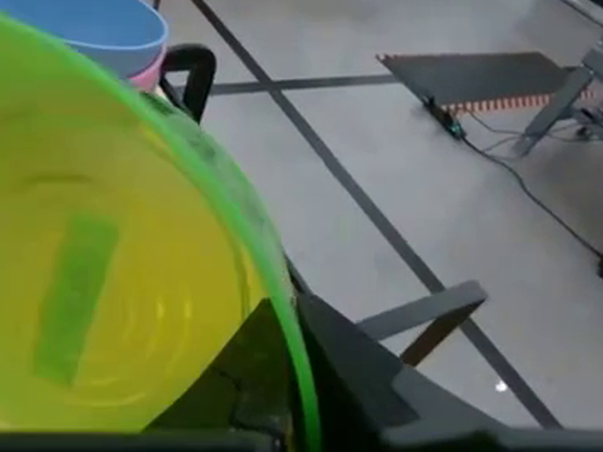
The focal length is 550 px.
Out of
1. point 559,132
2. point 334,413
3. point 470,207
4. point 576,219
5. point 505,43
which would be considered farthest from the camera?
point 505,43

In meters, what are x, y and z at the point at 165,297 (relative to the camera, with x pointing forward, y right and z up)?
(0.133, -0.034, -0.018)

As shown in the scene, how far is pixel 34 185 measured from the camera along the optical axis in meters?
0.122

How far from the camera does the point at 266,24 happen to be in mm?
2686

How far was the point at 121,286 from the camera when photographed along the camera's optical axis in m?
0.134

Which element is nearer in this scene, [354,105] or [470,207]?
[470,207]

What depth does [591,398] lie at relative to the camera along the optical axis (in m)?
1.768

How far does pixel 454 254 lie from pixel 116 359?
1.947 m

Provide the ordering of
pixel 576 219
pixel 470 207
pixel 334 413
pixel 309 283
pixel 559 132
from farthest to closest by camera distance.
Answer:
1. pixel 559 132
2. pixel 576 219
3. pixel 470 207
4. pixel 309 283
5. pixel 334 413

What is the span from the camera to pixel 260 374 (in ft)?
0.233

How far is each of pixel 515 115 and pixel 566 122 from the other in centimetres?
22.6

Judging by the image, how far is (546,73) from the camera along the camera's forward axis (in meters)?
3.414

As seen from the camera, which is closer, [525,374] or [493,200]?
[525,374]

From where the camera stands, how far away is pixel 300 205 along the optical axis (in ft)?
6.158

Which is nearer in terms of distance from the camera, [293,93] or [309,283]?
[309,283]

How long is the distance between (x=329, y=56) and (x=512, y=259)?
127.1cm

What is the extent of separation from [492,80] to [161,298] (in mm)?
3222

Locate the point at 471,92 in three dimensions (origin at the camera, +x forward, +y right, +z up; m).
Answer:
(2.901, 0.845, 0.677)

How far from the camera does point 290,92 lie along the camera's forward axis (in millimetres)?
2336

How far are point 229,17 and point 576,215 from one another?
5.841 ft

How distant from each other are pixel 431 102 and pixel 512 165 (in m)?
0.455

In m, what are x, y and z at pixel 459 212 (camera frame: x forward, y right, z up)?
(2.178, 0.590, 0.051)

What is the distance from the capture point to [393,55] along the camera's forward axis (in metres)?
2.920
